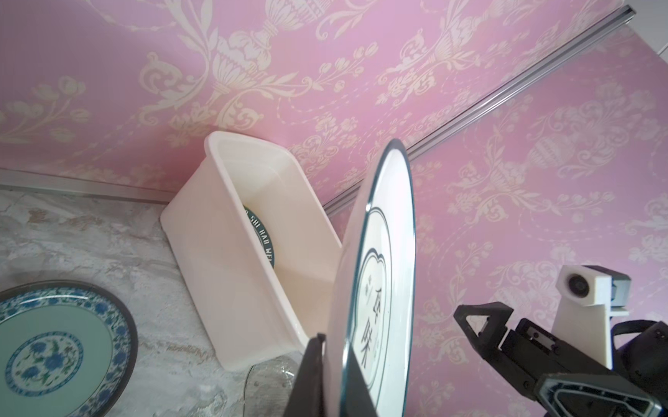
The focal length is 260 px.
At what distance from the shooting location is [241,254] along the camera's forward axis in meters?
0.34

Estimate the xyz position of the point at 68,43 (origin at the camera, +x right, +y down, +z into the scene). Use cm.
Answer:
(-25.7, -15.0, 24.2)

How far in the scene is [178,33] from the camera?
10.91 inches

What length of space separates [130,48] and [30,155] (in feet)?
0.64

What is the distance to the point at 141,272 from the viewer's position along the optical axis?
373 millimetres

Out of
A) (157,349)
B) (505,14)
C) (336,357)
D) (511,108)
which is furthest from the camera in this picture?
(511,108)

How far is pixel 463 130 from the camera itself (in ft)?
2.57

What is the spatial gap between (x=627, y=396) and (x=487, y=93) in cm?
71.7

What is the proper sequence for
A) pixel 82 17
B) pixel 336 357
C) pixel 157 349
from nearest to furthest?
1. pixel 336 357
2. pixel 82 17
3. pixel 157 349

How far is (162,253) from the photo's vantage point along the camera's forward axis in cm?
41.1

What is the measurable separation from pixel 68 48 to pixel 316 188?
0.59 metres

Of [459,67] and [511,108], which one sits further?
[511,108]

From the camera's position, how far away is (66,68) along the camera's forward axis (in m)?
0.26

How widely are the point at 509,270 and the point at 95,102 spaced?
2.980ft

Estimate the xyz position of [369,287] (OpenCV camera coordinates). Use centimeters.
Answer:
(2.0, 4.2, 14.9)

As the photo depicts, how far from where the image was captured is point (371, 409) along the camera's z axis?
0.06 m

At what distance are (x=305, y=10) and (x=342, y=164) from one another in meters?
0.43

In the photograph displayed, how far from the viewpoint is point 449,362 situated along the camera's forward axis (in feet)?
2.51

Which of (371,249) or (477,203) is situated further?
(477,203)

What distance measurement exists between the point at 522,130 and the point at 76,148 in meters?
0.95

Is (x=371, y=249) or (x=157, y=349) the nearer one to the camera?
(x=371, y=249)

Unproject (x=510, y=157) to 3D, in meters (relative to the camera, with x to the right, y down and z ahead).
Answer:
(0.494, -0.133, 0.725)

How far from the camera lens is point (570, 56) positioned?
66.1 centimetres
